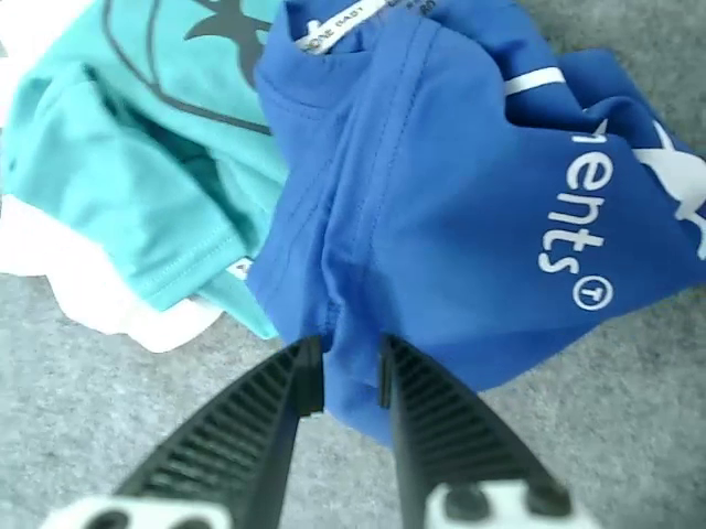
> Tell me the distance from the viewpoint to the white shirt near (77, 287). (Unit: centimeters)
Roughly 24.1 cm
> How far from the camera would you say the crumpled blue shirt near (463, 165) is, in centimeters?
Roughly 16.4 cm
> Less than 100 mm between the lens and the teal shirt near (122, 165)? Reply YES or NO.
NO
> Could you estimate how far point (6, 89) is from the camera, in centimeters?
Roughly 22.0 cm
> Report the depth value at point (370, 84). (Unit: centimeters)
Roughly 16.7 cm
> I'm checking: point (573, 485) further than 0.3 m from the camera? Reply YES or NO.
NO
